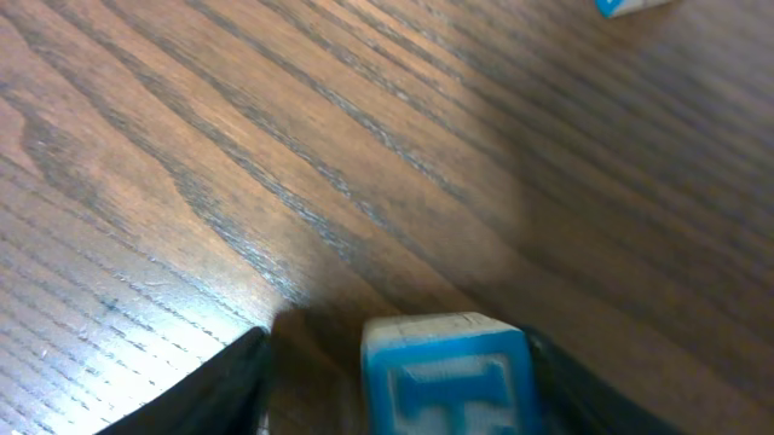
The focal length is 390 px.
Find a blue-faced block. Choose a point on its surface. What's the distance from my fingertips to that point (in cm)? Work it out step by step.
Where the fingertips would meet: pixel (382, 360), depth ≈ 9.5 cm
Blue-faced block: pixel (448, 363), depth ≈ 7.1 cm
Forward = object depth − fingertip depth = 7.1 − 9.5 = -2.4 cm
Right of the fingertips ≈ 1.2 cm
Down from the fingertips ≈ -0.8 cm
Straight-line distance = √(forward² + right² + down²) = √((-2.4)² + 1.2² + (-0.8)²) = 2.8 cm
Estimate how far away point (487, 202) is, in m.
0.11
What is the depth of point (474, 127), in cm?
11.1
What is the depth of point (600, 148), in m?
0.11
